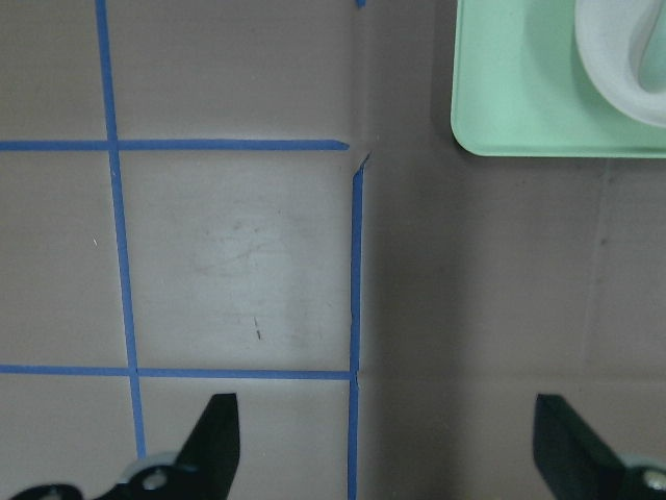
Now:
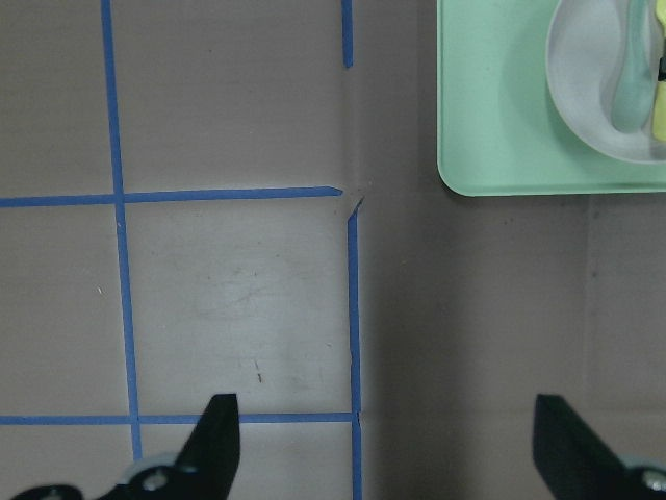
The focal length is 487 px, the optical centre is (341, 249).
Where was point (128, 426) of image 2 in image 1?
[127, 378]
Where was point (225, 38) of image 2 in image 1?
out of view
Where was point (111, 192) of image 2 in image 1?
[105, 138]
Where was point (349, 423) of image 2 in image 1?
[346, 381]
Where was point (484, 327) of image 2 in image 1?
[488, 291]
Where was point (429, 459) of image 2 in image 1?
[425, 418]
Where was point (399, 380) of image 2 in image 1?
[399, 341]
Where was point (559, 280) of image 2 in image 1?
[568, 246]
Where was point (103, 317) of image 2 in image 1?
[99, 269]
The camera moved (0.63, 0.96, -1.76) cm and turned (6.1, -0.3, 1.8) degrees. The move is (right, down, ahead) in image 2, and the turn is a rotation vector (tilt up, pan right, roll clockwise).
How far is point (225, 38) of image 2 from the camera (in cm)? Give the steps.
Same point in image 1: out of view, so can't triangulate
Depth ≈ 48.7 cm
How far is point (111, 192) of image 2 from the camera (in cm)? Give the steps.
Same point in image 1: (105, 138)
Lens distortion: small
With the camera's turn undone = (105, 138) rotated by (-6.1, 0.3, -1.8) degrees = (110, 199)
Disparity in y = 199 - 192 = 7 px, too small to triangulate
Depth ≈ 50.8 cm
